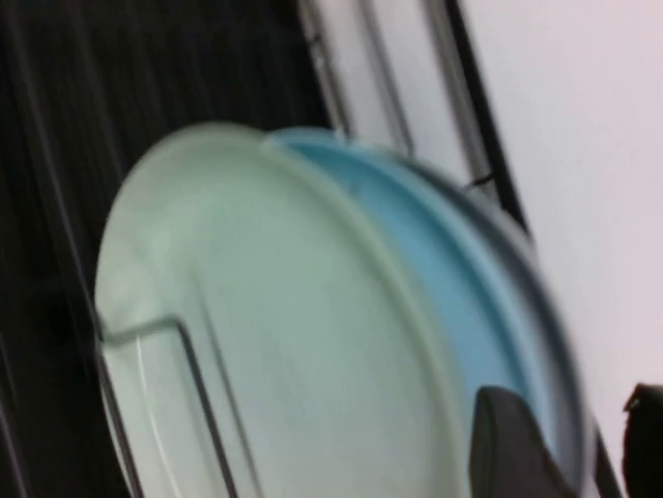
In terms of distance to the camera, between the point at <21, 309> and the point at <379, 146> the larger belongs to the point at <379, 146>.
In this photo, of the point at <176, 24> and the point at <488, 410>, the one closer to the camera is the point at <488, 410>.
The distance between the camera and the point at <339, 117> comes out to 416 mm.
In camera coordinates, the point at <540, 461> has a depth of 88 mm.
